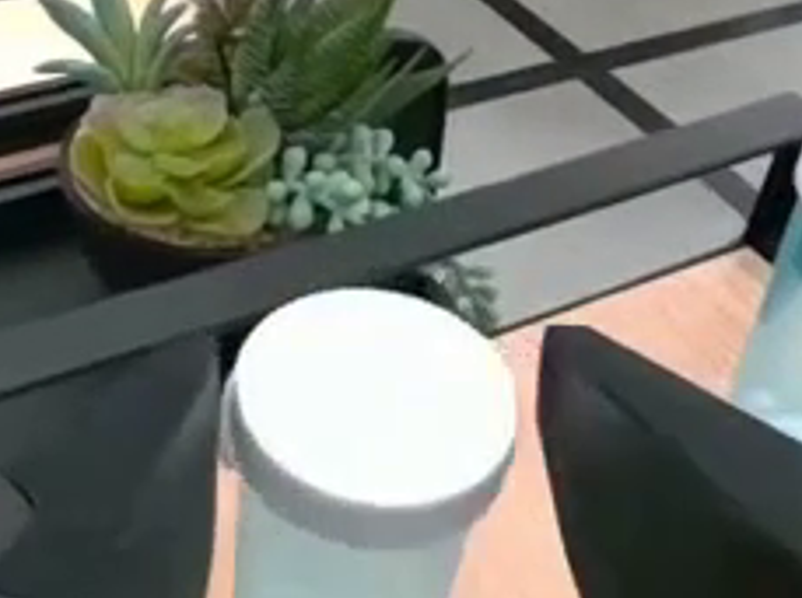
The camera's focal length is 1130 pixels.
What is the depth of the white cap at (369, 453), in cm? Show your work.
Actual size: about 2.4 cm
Edge pixels: (369, 292), (369, 547)
Size in the image = 547 - 292 = 255 px
Depth = focal length * actual size / size in the image = 1130 * 2.4 / 255 = 10.6 cm
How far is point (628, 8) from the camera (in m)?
2.339
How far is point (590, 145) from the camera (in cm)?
195.9
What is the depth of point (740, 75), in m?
2.138
